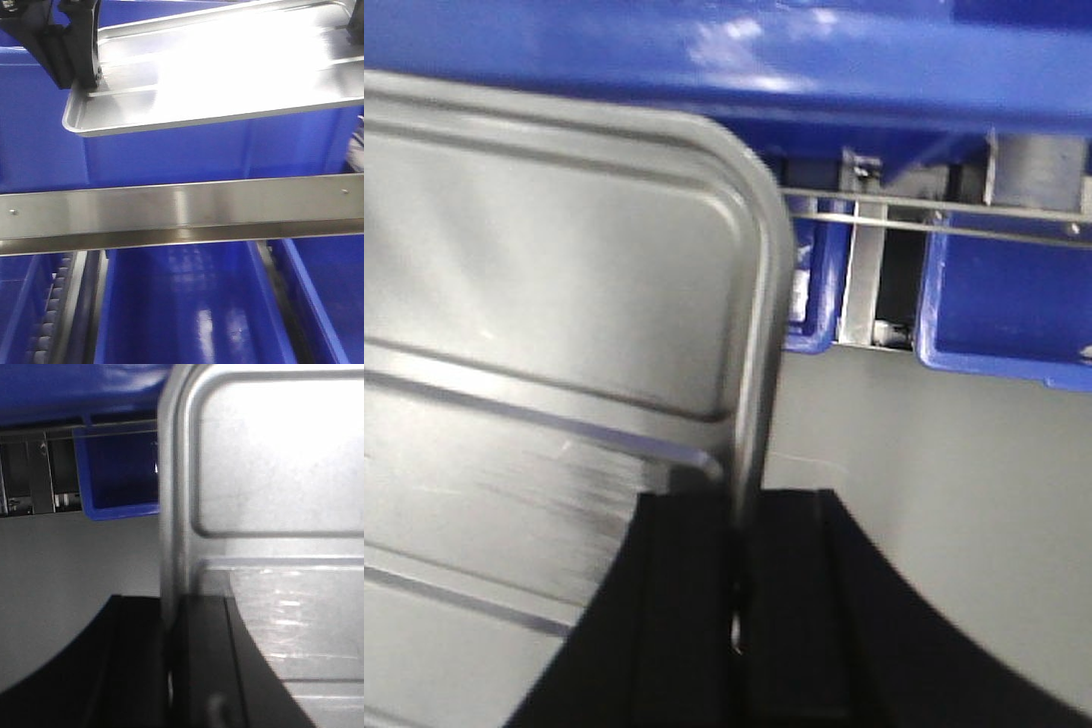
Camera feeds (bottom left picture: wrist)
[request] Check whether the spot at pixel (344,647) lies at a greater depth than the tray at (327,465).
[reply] Yep
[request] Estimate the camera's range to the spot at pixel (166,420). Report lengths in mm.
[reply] 106
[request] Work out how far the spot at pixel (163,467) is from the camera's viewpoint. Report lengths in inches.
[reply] 4.3
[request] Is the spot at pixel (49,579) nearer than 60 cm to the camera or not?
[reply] Nope
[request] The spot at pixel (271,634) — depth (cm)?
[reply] 13.5
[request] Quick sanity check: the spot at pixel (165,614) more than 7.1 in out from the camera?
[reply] Nope
